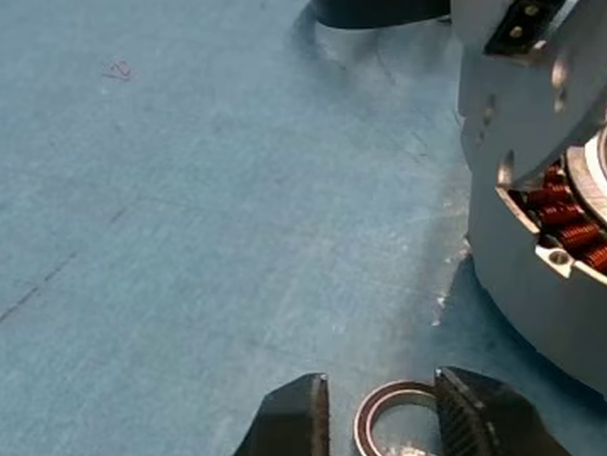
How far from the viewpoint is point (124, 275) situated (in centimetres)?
16.0

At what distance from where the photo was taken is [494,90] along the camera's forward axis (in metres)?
0.123

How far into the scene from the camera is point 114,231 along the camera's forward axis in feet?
0.562

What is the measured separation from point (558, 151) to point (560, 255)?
0.87 inches

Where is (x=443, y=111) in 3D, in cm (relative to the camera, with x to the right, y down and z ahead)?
(4.1, -3.4, 19.8)

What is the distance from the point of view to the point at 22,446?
0.128 metres

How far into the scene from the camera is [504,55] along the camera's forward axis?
4.33 inches

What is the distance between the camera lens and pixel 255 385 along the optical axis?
13.4cm

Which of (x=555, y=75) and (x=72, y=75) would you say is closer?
(x=555, y=75)

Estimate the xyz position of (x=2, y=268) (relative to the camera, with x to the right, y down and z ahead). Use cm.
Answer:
(-7.4, 1.0, 16.5)

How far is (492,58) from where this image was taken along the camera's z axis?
0.123 m

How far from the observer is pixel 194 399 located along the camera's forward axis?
133 millimetres

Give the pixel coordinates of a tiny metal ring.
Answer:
[399,436]

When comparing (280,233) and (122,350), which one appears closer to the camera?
(122,350)

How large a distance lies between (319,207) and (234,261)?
27 mm

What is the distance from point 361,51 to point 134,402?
14.0 cm

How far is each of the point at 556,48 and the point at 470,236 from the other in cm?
5.0

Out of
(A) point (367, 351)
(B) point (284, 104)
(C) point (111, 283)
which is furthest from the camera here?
(B) point (284, 104)
